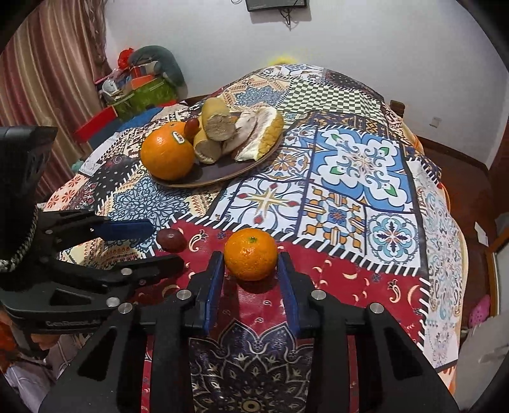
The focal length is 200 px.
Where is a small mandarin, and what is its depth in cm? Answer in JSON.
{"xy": [251, 255], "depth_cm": 11.1}
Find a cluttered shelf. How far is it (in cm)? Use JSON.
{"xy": [139, 85], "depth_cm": 115.9}
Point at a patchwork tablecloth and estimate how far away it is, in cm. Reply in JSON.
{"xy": [359, 165], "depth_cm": 21.0}
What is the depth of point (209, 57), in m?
1.200
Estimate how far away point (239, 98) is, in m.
0.449
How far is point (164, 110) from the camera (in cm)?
94.5
